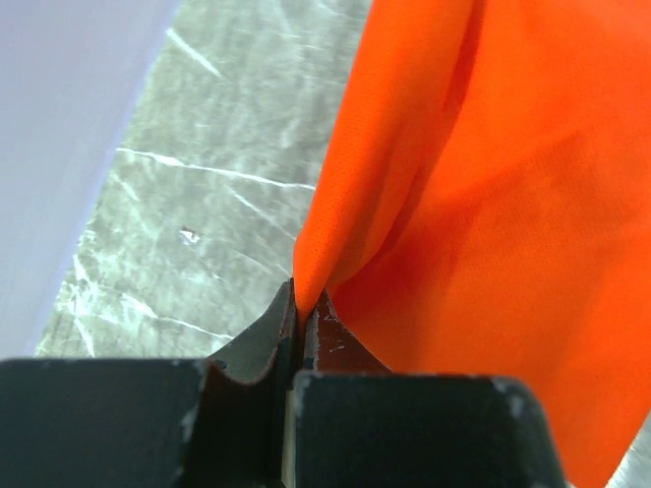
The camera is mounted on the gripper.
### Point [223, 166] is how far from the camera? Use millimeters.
254 millimeters.

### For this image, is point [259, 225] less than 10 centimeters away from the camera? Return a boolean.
False

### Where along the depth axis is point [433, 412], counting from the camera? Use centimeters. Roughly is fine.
3 centimeters.

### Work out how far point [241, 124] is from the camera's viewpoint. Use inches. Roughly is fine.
10 inches.

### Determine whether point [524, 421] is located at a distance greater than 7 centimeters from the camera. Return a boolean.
False

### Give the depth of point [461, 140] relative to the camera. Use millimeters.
177 millimeters.

